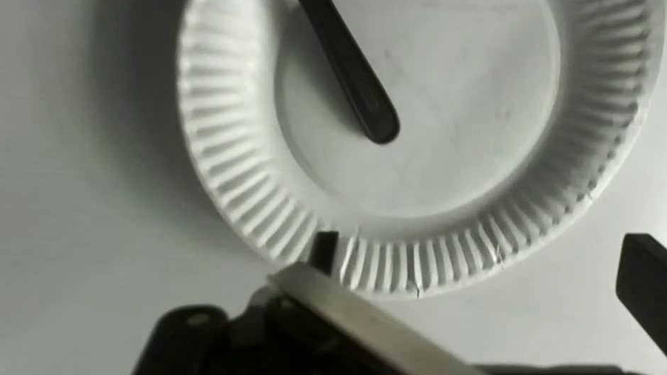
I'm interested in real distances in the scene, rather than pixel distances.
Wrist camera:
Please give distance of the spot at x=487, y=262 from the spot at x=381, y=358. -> ~20.7 centimeters
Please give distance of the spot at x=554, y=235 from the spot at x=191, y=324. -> ~22.7 centimeters
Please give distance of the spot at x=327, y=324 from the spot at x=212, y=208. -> ~17.0 centimeters
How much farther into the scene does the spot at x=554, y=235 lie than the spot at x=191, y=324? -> ~17.2 centimeters
